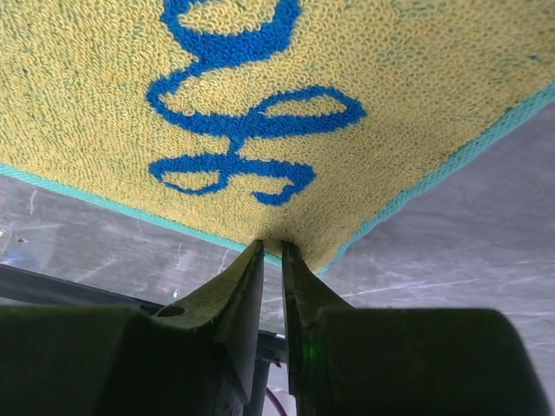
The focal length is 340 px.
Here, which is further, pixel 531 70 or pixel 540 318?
pixel 540 318

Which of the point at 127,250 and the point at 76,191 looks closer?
the point at 76,191

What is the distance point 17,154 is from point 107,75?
64 mm

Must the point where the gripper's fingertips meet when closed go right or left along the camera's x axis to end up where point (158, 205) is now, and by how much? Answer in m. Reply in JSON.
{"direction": "left", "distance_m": 0.045}

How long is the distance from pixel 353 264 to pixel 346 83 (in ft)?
0.321

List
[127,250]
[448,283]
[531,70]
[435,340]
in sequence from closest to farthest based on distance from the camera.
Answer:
[435,340], [531,70], [448,283], [127,250]

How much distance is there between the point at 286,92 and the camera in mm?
81

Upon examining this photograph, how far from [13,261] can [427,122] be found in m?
0.284

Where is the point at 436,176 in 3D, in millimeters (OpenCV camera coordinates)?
(43, -9, 96)

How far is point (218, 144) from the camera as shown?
100mm

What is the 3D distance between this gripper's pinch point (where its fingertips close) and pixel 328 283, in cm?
4.8

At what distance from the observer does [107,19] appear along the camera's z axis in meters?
0.072

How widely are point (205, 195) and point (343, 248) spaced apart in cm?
6.0

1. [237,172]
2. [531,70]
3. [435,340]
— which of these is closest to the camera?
[435,340]

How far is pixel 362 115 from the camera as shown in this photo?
0.083 meters

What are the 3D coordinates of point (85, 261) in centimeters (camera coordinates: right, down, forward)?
(-12.6, 3.5, 21.5)

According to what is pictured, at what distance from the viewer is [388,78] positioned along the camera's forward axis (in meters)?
0.074

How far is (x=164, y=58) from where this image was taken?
0.257 ft

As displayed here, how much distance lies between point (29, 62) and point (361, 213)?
0.104 meters

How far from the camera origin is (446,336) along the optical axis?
3.2cm

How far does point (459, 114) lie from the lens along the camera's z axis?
0.257 feet

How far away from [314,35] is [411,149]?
40 mm

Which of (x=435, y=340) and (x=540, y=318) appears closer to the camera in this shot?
(x=435, y=340)

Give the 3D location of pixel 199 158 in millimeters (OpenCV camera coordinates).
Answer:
(-27, -15, 107)

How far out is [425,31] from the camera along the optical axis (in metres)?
0.064

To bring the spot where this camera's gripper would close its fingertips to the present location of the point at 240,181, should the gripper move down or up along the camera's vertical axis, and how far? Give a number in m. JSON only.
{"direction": "up", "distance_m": 0.027}

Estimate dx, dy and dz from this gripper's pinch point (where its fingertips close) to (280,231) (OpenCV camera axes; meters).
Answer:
(0.004, -0.008, -0.013)
